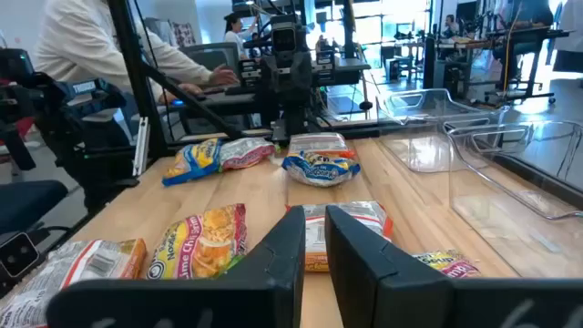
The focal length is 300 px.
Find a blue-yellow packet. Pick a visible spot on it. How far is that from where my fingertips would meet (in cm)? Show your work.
Where the fingertips would meet: at (319, 217), depth ~ 10.9 cm
Blue-yellow packet: at (197, 163), depth ~ 59.9 cm
Ahead = object depth - fingertip depth = 59.9 - 10.9 = 49.0 cm
Right of the fingertips ~ -19.8 cm
Down from the fingertips ~ -2.4 cm
Distance = sqrt(ahead**2 + right**2 + down**2) = sqrt(49.0**2 + (-19.8)**2 + (-2.4)**2) = 52.9 cm
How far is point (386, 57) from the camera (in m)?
4.373
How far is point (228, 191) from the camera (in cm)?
54.5
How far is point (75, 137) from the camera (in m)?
0.766
